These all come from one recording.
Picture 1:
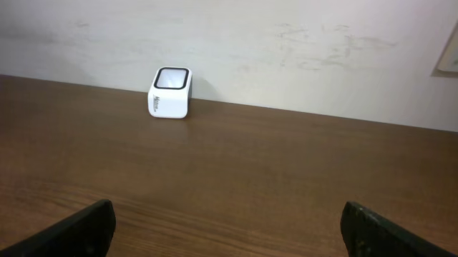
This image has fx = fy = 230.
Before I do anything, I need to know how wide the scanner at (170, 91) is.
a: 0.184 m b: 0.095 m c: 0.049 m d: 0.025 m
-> b
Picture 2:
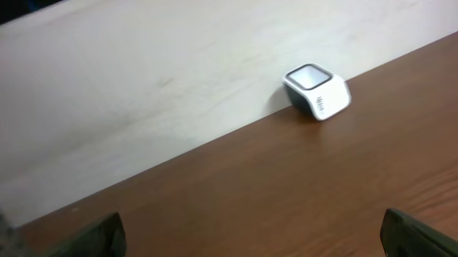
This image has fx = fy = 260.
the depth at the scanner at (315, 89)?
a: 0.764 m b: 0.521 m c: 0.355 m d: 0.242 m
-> b
